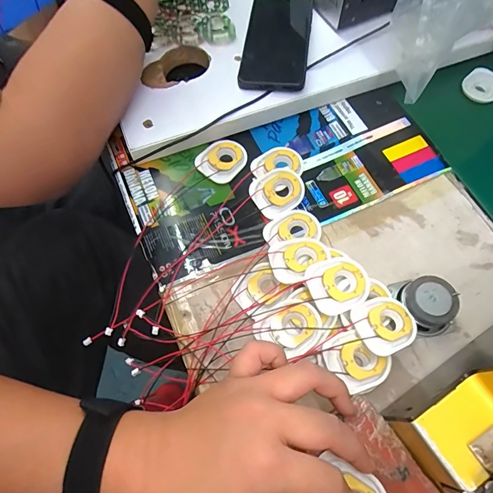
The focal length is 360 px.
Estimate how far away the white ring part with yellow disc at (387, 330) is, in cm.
32.2
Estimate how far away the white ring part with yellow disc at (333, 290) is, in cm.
33.2
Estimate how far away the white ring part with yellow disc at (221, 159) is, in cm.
41.8
